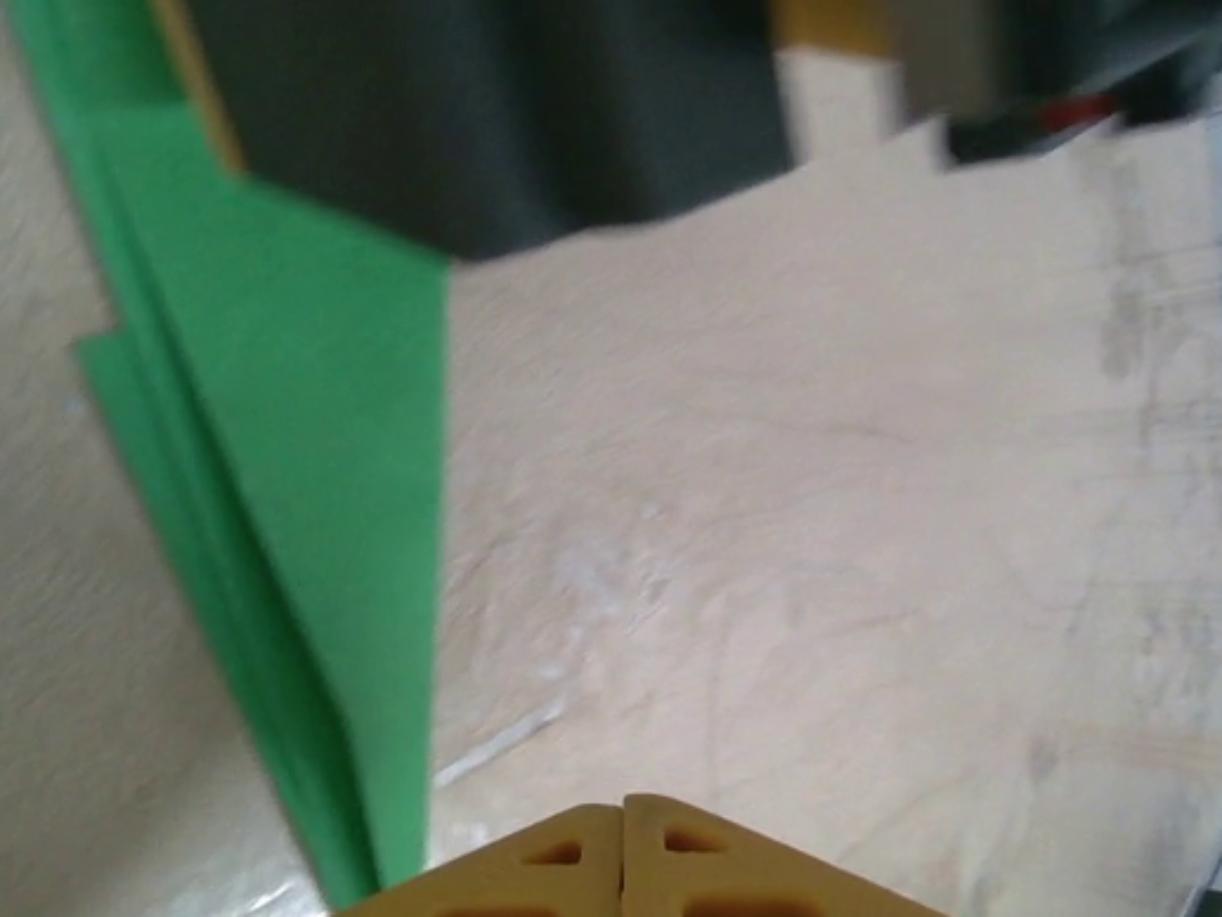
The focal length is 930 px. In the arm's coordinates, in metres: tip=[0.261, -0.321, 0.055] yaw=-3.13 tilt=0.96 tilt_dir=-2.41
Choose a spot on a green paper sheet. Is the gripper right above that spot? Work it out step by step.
Green paper sheet: pixel (270, 374)
Spot straight below the gripper: (396, 787)
Error right in the picture: about -0.020 m
Error up in the picture: about 0.051 m
Picture right, in the arm's axes = (cos(yaw), sin(yaw)) = (cos(-3.13), sin(-3.13)) = (-1.000, -0.012)
Picture up, in the arm's axes = (-sin(yaw), cos(yaw)) = (0.012, -1.000)
Move = error right * picture right + error up * picture up = -0.020 * (-1.000, -0.012) + 0.051 * (0.012, -1.000) = (0.021, -0.051) m
New position = tip + move = (0.261, -0.321) + (0.021, -0.051) = (0.282, -0.372) m
Length of the move = sqrt(0.021^2 + (-0.051)^2) = 0.055 m
Lined up (within 0.02 m)? 0.055 >= 0.02, so no
